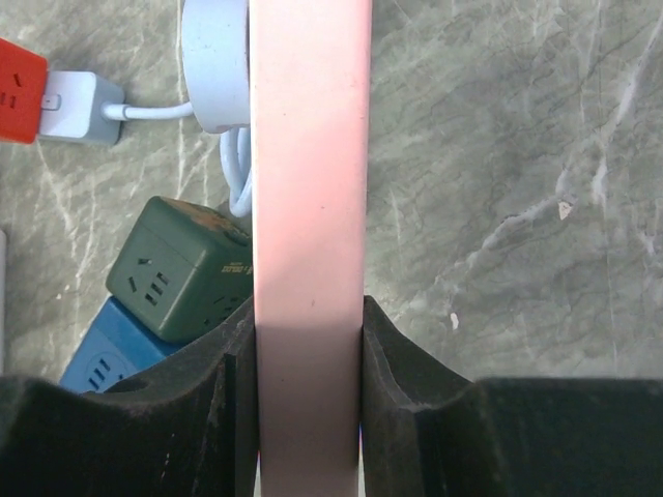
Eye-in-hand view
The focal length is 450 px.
1. Is the camera closer to pixel [400, 252] than to pixel [354, 152]? True or false?
false
2. Is the camera closer to pixel [501, 272] than to pixel [272, 432]? True or false?
false
3. Is the camera closer to the green socket cube at [178, 267] than to pixel [371, 373]? True or false?
false
4. Is the camera closer to pixel [505, 60] than to pixel [185, 387]? True or false?
false
5. For the log: distance between pixel [505, 60] and the green socket cube at [178, 267]? Tell me briefly.
Estimated: 19.1 cm.
6. What is the true 3D distance from pixel [501, 272] to pixel [400, 252]? Answer in a sentence.
I'd say 5.1 cm.
7. How much distance lies between pixel [371, 373] and pixel [354, 152], point to point? Answer in a sentence.
It's about 4.9 cm.
